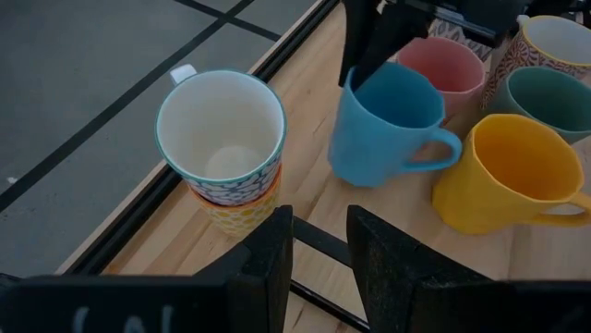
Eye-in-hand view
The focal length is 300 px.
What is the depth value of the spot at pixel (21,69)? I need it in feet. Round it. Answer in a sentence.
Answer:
The spot at pixel (21,69) lies at roughly 5ft from the camera.
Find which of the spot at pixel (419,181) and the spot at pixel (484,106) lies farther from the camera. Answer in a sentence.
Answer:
Seen from the camera, of the spot at pixel (419,181) and the spot at pixel (484,106) the further one is the spot at pixel (484,106).
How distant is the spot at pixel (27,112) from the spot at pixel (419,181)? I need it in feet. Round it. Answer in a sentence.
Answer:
Taking depth into account, the spot at pixel (419,181) and the spot at pixel (27,112) are 6ft apart.
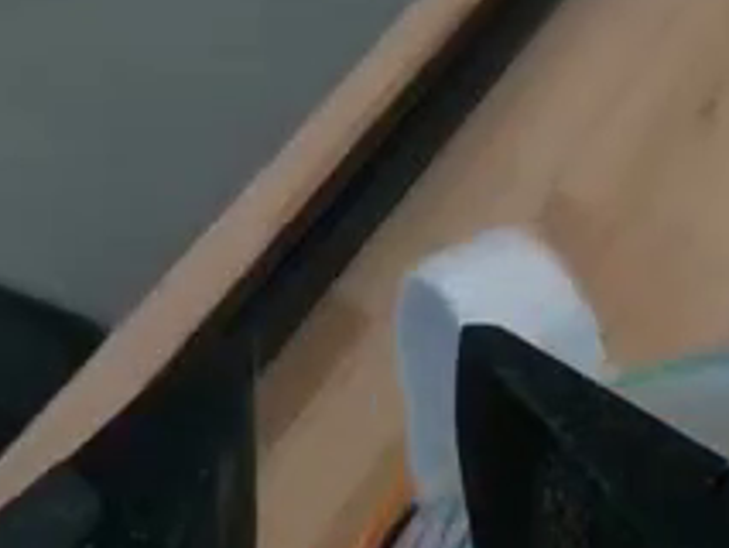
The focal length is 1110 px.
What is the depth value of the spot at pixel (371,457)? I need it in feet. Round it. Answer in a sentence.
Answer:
The spot at pixel (371,457) lies at roughly 1ft from the camera.
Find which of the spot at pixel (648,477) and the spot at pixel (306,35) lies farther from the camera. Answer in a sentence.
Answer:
Seen from the camera, of the spot at pixel (648,477) and the spot at pixel (306,35) the further one is the spot at pixel (306,35).
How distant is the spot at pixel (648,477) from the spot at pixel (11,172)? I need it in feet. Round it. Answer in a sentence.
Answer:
Taking depth into account, the spot at pixel (11,172) and the spot at pixel (648,477) are 4ft apart.
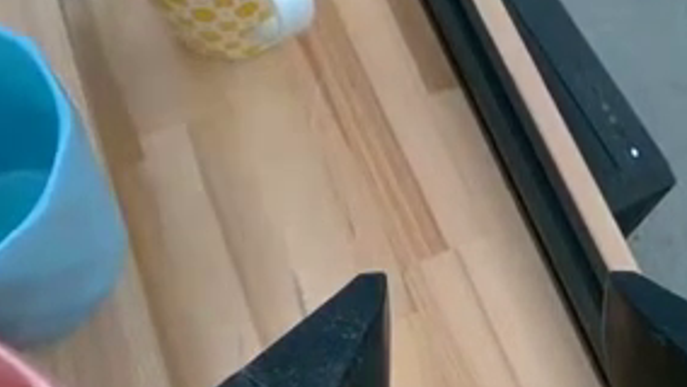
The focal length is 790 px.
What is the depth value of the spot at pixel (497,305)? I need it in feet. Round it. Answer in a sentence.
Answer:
The spot at pixel (497,305) lies at roughly 1ft from the camera.
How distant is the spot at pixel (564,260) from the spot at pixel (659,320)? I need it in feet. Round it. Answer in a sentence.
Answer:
Taking depth into account, the spot at pixel (659,320) and the spot at pixel (564,260) are 1ft apart.
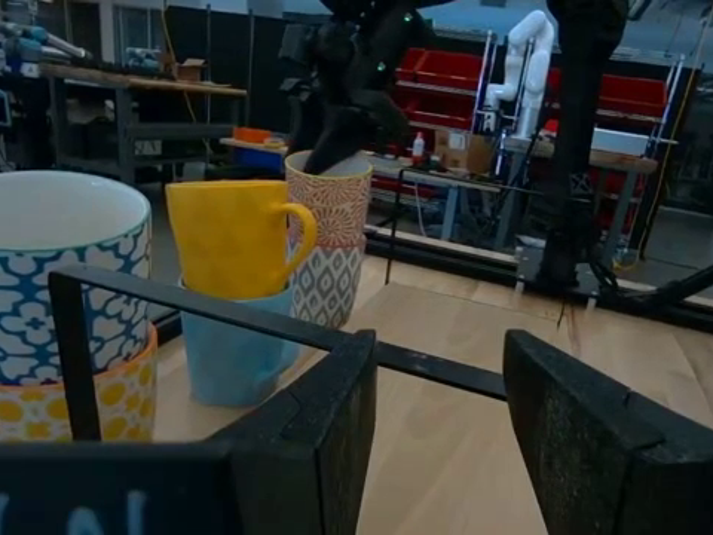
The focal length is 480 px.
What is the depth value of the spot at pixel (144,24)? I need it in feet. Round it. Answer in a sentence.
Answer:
The spot at pixel (144,24) lies at roughly 14ft from the camera.
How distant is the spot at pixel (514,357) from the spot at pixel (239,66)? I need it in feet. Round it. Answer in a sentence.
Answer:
Taking depth into account, the spot at pixel (239,66) and the spot at pixel (514,357) are 15ft apart.
